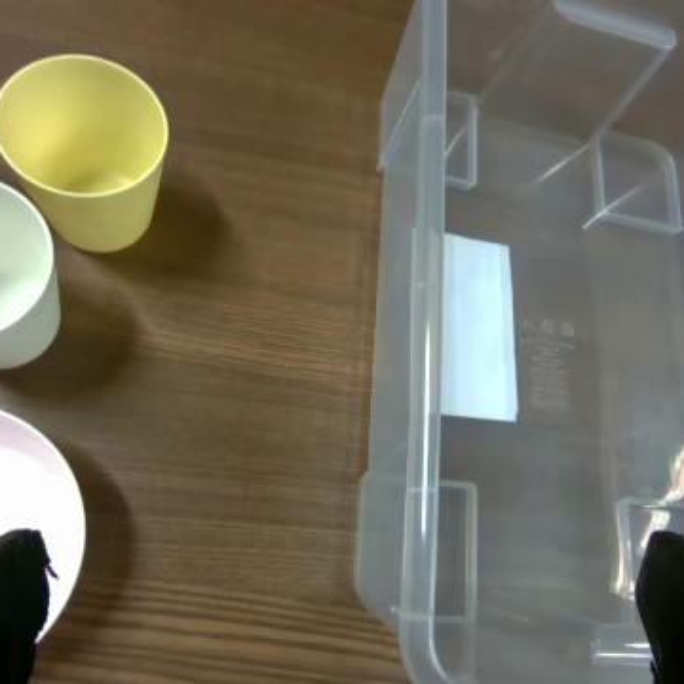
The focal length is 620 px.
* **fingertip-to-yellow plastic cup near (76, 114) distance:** 0.307 m.
